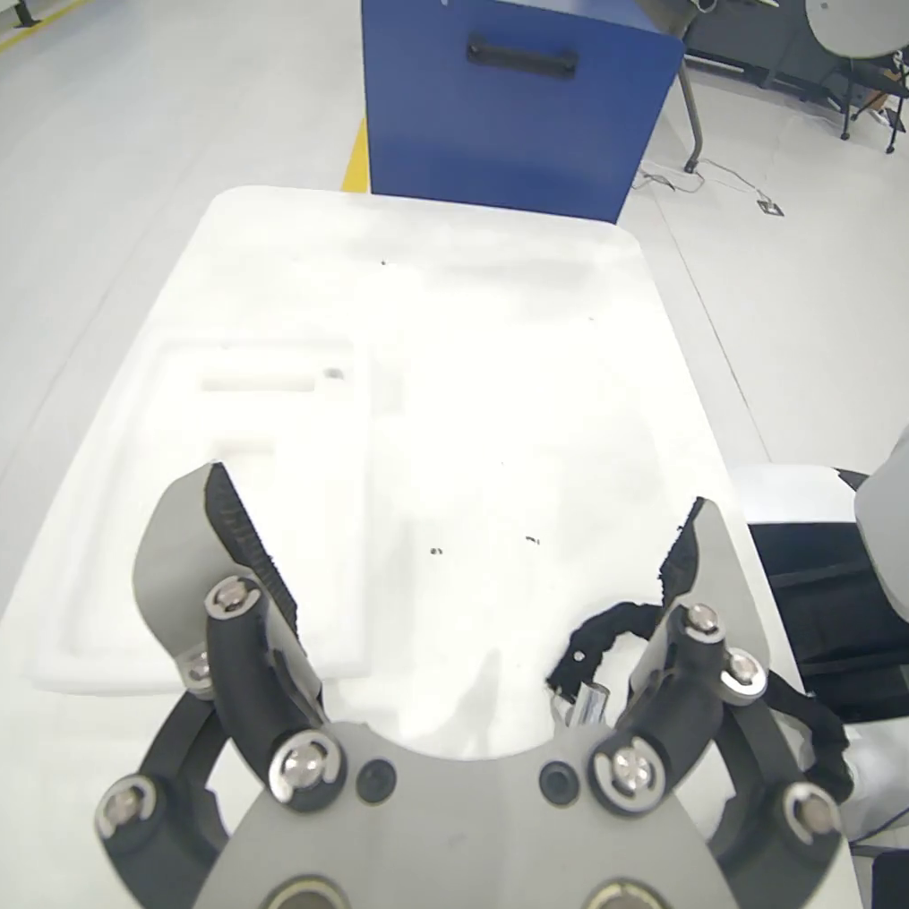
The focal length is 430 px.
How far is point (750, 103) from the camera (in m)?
2.93
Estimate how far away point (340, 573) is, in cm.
30.4
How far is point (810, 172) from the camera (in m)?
2.45
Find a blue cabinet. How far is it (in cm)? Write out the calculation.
Pixel: (516, 109)
Opposite edges: (366, 111), (661, 111)
Size in pixels = 661 - 366 = 295 px
True size ~ 40.8 cm
Distance = focal length * true size / size in pixels = 430 * 40.8 / 295 = 59.5 cm
